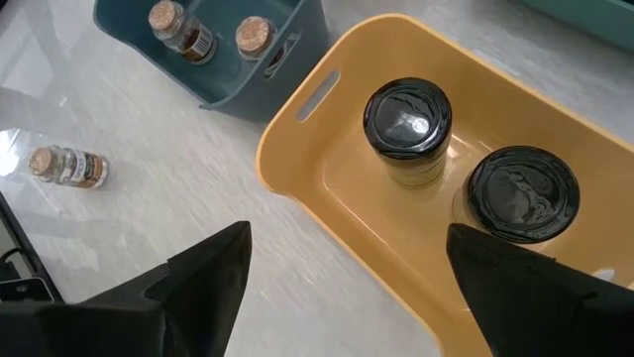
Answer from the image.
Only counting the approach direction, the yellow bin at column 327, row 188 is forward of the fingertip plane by 15.6 cm.
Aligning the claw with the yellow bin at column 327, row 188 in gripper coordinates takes 0.4 cm to the left and 4.7 cm down.
